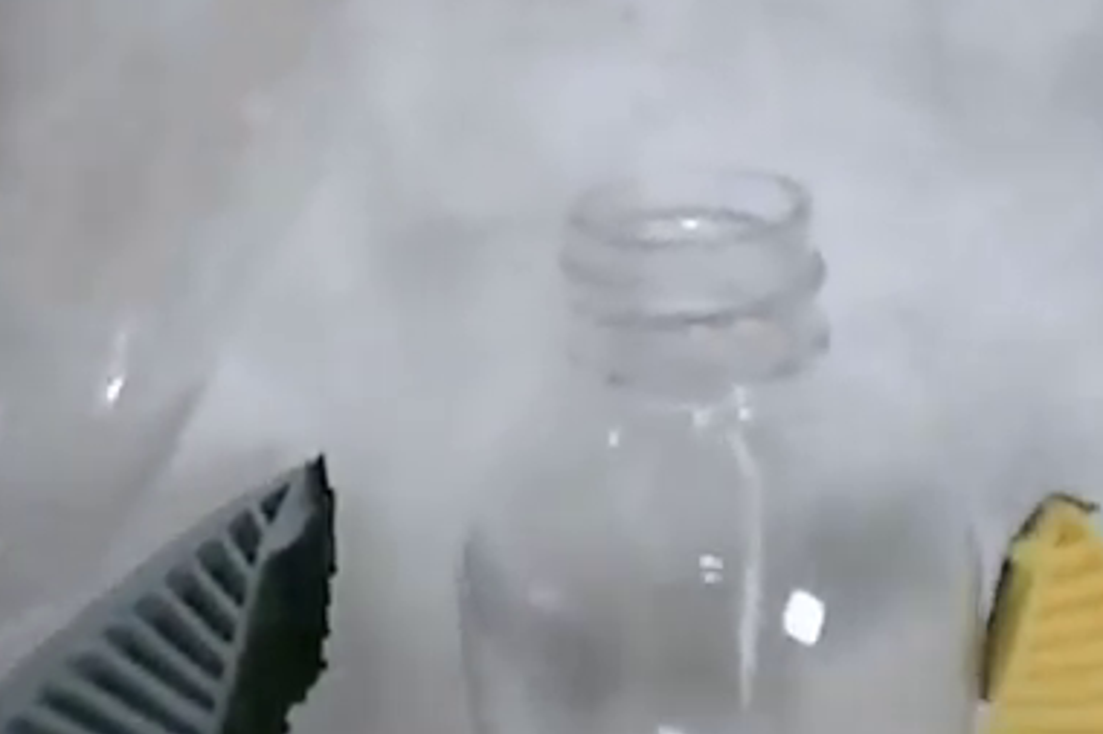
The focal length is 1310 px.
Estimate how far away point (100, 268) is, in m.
0.124
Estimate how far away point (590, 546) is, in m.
0.125
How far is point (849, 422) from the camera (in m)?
0.123
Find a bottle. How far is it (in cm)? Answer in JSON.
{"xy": [724, 581], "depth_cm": 12.3}
